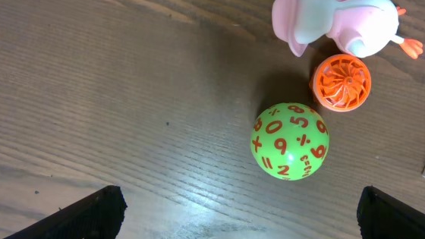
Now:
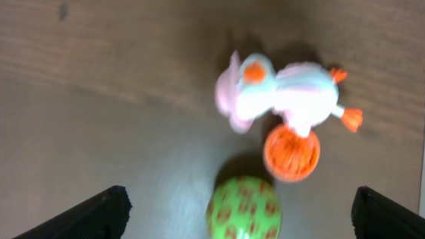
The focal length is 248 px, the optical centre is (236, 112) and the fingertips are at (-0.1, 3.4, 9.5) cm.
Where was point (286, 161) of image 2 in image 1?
[336, 91]
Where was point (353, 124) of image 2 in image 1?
[412, 54]
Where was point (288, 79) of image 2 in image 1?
[350, 1]
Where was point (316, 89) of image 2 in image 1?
[380, 12]
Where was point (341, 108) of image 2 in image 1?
[401, 38]
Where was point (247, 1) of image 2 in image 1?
out of view
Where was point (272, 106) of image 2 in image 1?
[330, 28]
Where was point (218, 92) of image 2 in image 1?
[274, 11]
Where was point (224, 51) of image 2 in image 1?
out of view
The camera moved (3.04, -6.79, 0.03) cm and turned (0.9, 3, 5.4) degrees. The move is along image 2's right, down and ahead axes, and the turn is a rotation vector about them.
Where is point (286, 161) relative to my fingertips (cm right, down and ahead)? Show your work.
Match in image 1: (336, 91)
Lens distortion: small
Corrected for the turn = (336, 91) rotated by (-0.9, -3, -5.4) degrees = (319, 87)
Shift in y = 87 - 161 = -74 px
Pixels from centre = 87 - 112 = -25 px
Depth = (focal length × move down - pixels from centre × move ahead) / shift = (248 × (-6.79) - (-25) × 0.03) / (-74) = (-1683.92 - (-0.75)) / (-74) = -1683.17 / (-74) = 22.7 cm
Right of the camera = (x - centre x) × depth / focal length = (286 - 236) × 22.7 / 248 = 4.6 cm
Down from the camera = (y - centre y) × depth / focal length = (161 - 112) × 22.7 / 248 = 4.5 cm
From the fingertips = (right, down, depth) - fingertips = (4.6, 4.5, 22.7) - (-0.1, 3.4, 9.5) = (4.7, 1.1, 13.2) cm
If I closed now, would that point be between the fingertips? no
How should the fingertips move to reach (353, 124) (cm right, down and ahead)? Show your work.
Match in image 1: (412, 54)
Lens distortion: small
Corrected for the turn = (412, 54) rotated by (-0.9, -3, -5.4) degrees = (387, 45)
Shift in y = 45 - 124 = -79 px
Pixels from centre = 45 - 112 = -67 px
Depth = (focal length × move down - pixels from centre × move ahead) / shift = (248 × (-6.79) - (-67) × 0.03) / (-79) = (-1683.92 - (-2.01)) / (-79) = -1681.91 / (-79) = 21.3 cm
Right of the camera = (x - centre x) × depth / focal length = (353 - 236) × 21.3 / 248 = 10.0 cm
Down from the camera = (y - centre y) × depth / focal length = (124 - 112) × 21.3 / 248 = 1.0 cm
From the fingertips = (right, down, depth) - fingertips = (10.0, 1.0, 21.3) - (-0.1, 3.4, 9.5) = (10.1, -2.4, 11.8) cm
If I closed now, would that point be between the fingertips? no
